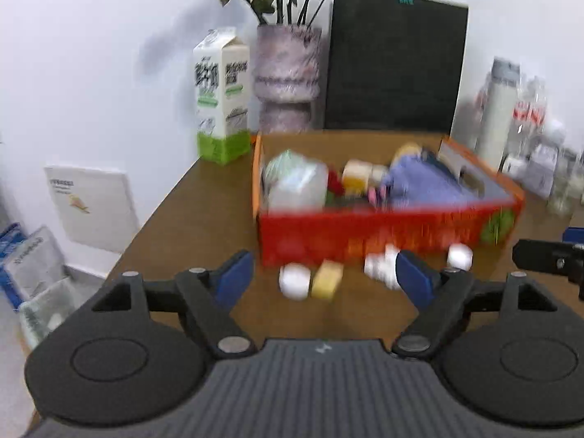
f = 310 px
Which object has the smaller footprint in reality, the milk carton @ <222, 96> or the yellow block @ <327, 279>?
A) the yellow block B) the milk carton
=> A) the yellow block
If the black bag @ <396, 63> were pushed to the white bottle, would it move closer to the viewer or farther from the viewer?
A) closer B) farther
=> A) closer
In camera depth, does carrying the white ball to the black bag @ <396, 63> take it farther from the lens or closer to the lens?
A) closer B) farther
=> B) farther
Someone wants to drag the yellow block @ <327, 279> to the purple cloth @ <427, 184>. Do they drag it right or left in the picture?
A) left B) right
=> B) right
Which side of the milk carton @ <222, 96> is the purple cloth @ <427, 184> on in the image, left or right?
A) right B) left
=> A) right
